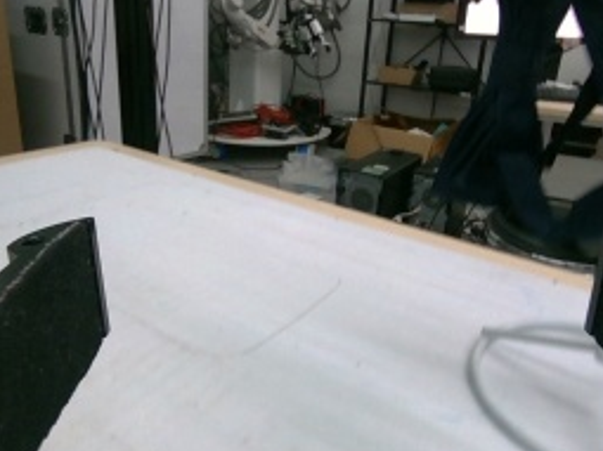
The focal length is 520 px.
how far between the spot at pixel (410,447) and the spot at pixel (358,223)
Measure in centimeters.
Roughly 28 cm.

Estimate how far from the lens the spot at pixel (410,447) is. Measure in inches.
Roughly 10 in.

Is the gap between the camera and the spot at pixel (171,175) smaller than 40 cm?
No.

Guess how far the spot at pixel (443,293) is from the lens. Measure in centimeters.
Roughly 38 cm.

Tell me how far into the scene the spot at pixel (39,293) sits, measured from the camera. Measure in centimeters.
Roughly 7 cm.

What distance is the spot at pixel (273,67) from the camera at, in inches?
Roughly 126 in.

